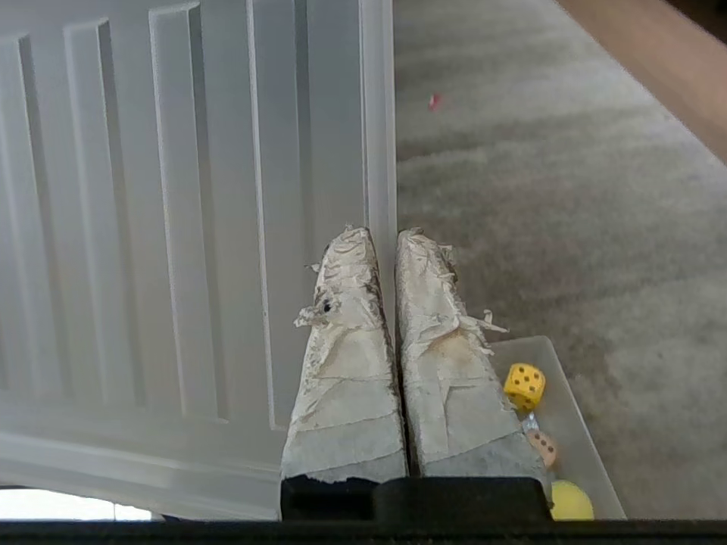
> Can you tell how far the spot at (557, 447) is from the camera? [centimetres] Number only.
67.0
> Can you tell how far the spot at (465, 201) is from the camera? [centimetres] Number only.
101.8
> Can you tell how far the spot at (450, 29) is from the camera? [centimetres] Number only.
147.2
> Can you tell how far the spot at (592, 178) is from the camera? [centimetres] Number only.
105.1
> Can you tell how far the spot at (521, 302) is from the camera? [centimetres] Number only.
86.3
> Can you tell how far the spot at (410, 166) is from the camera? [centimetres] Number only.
109.1
